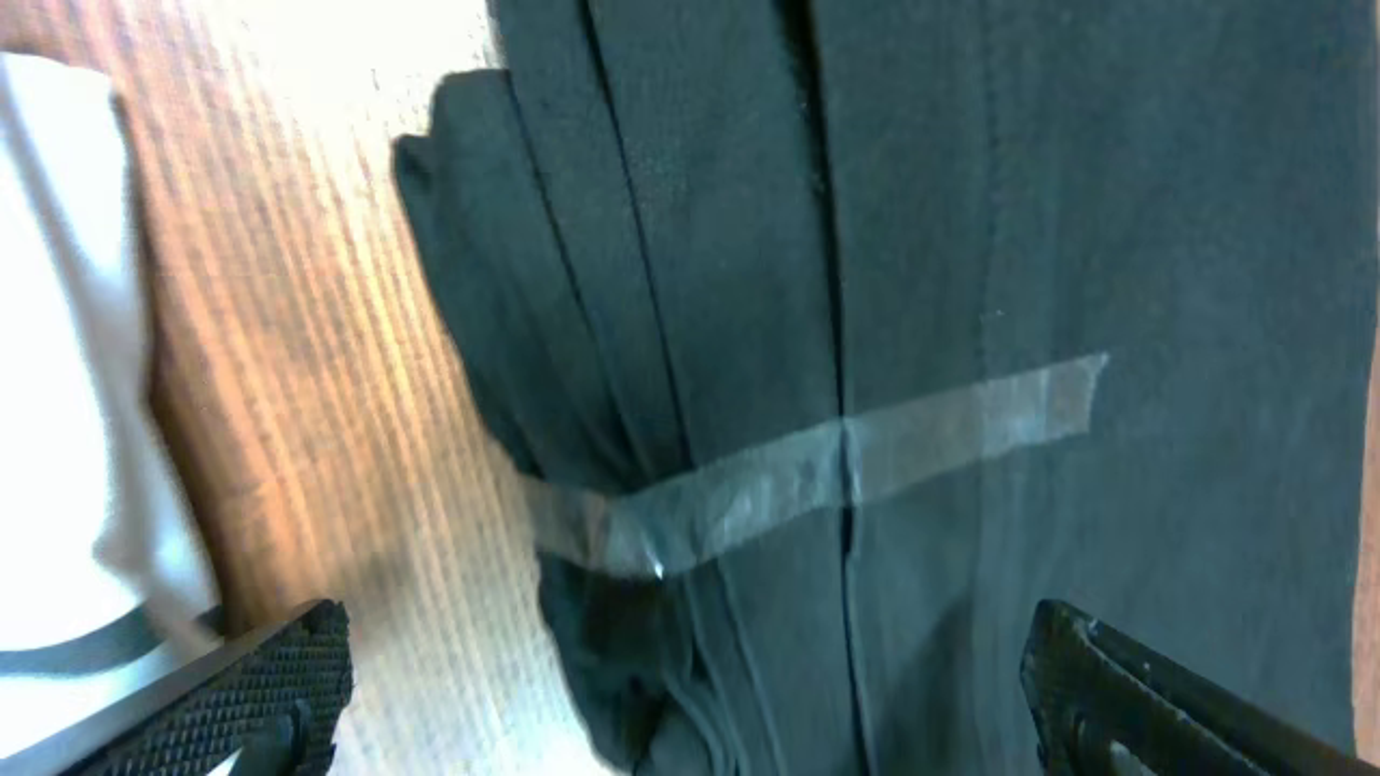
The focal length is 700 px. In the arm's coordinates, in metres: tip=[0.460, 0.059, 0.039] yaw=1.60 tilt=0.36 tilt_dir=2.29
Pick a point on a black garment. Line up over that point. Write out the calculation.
Black garment: at (798, 214)
Where the gripper would land: (620, 506)
Offset right in the picture ≈ 0.038 m
Offset up in the picture ≈ 0.058 m
Picture right, in the arm's axes = (cos(yaw), sin(yaw)) = (cos(1.60), sin(1.60)) = (-0.029, 1.000)
Picture up, in the arm's axes = (-sin(yaw), cos(yaw)) = (-1.000, -0.029)
Move = offset right × picture right + offset up × picture up = 0.038 × (-0.029, 1.000) + 0.058 × (-1.000, -0.029) = (-0.059, 0.036) m
Target = tip + move = (0.460, 0.059) + (-0.059, 0.036) = (0.401, 0.095) m
Distance to move = √((-0.059)² + 0.036²) = 0.069 m
Already lined up (within 0.02 m)? 0.069 ≥ 0.02, so no
